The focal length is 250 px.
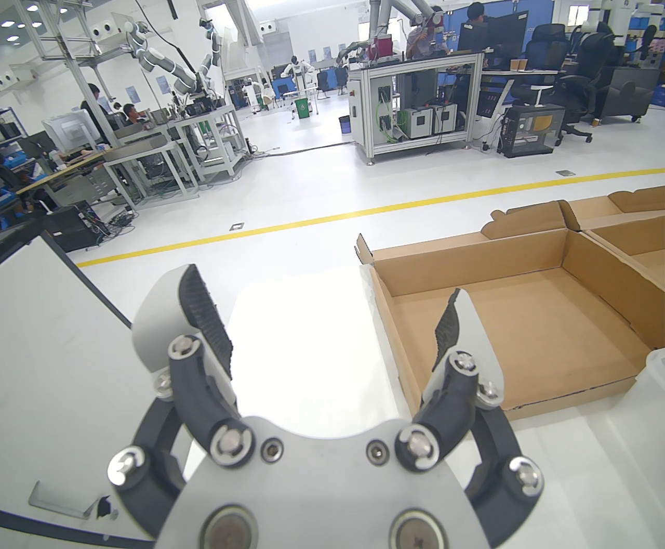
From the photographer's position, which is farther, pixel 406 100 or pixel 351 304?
pixel 406 100

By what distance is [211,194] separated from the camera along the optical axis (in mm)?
3133

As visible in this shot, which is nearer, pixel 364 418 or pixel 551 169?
pixel 364 418

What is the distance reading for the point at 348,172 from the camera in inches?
111.92

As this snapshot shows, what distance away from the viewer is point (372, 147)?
2.86 m

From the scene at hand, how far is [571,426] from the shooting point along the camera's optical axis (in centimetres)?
22.6

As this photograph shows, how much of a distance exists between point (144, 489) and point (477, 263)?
445mm

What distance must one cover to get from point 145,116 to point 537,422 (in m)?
5.17

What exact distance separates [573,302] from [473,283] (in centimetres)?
13.3

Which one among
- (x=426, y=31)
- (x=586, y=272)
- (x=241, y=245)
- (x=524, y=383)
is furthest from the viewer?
(x=426, y=31)

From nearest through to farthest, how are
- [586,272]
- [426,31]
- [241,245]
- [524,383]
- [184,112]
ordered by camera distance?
[524,383] < [586,272] < [241,245] < [426,31] < [184,112]

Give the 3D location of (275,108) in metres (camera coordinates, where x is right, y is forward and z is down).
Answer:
(-1.256, 6.211, -4.336)

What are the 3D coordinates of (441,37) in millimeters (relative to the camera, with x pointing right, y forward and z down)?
(1320, 2598, -2716)

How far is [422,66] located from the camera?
2.38 m

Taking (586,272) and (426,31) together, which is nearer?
(586,272)

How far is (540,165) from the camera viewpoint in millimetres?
2226

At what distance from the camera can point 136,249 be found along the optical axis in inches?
92.52

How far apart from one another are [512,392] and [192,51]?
5761mm

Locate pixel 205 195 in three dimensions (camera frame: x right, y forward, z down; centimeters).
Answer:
(-153.0, 314.5, -105.6)

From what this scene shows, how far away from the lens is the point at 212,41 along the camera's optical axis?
3.33 m

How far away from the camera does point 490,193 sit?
1979mm

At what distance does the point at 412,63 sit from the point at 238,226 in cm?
236.5

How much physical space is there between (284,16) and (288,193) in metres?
5.28
